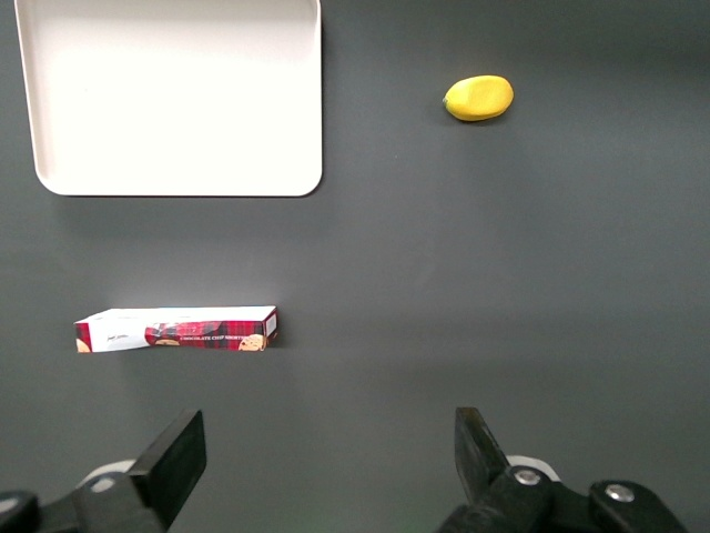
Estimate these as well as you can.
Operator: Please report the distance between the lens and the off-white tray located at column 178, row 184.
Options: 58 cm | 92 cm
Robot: 58 cm
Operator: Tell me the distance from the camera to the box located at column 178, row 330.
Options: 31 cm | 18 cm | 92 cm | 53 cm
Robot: 53 cm
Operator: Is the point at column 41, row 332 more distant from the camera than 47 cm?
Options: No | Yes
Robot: Yes
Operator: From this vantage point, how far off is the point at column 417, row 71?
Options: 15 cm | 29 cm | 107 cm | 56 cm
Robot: 56 cm
